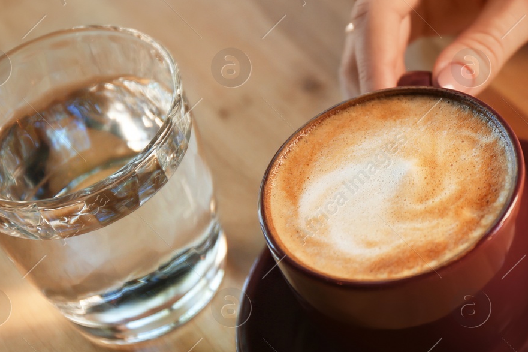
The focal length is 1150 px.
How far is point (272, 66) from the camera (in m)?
0.526
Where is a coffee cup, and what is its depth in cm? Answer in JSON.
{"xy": [405, 228], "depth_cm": 36.4}
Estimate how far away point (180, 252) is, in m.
0.427
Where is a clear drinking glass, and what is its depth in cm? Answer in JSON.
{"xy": [91, 179], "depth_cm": 44.6}
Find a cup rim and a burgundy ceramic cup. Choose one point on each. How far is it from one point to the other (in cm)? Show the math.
Cup rim: pixel (421, 274), depth ≈ 34.0 cm
Burgundy ceramic cup: pixel (434, 295), depth ≈ 34.7 cm
Gap in the image plane ≈ 0.8 cm
Depth gap = 34.7 − 34.0 = 0.7 cm
Distance = √(gap in the image plane² + depth gap²) = √(0.8² + 0.7²) = 1.1 cm
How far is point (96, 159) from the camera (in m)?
0.450
